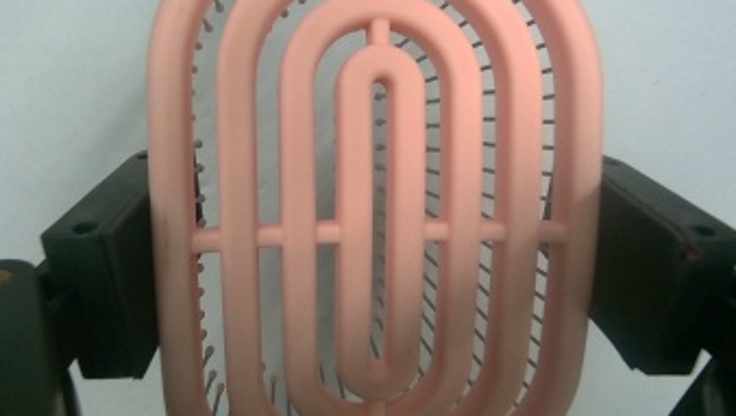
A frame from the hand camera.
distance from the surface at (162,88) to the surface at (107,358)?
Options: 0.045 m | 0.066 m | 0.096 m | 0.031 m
0.045 m

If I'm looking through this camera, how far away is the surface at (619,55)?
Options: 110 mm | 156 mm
156 mm

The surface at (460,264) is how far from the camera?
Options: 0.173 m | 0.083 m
0.083 m

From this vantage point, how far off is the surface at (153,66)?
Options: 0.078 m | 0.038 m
0.078 m

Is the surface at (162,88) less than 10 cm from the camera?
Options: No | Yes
Yes

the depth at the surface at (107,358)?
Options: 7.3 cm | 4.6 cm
7.3 cm

